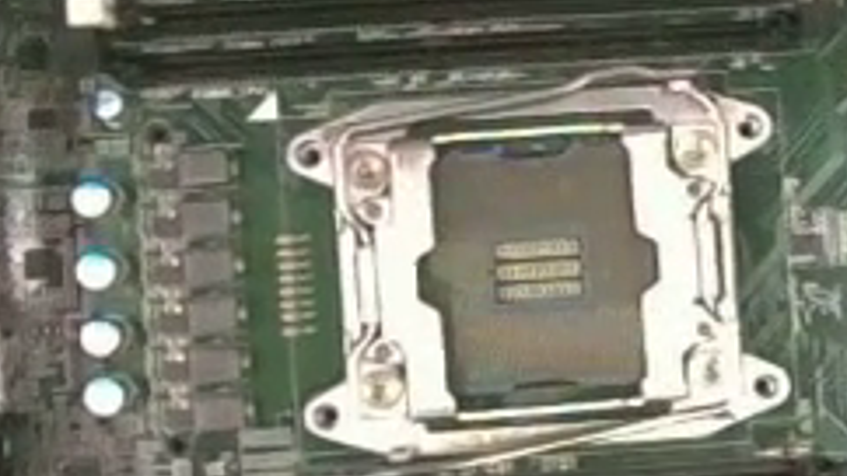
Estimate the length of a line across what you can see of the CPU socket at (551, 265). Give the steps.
Real span: about 8.4 cm
Edges: (342, 279), (733, 253)
Span in the image = sqrt((733 - 342)^2 + (279 - 253)^2) = 392 px
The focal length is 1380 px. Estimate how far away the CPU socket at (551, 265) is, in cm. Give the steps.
Distance from the camera = focal length * real span / span in the image = 1380 * 8.4 / 392 = 29.6 cm
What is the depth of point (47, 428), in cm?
29.5
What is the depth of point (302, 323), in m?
0.296
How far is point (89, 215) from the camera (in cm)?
28.8
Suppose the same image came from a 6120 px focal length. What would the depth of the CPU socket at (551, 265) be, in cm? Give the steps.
Distance from the camera = focal length * real span / span in the image = 6120 * 8.4 / 392 = 131.1 cm
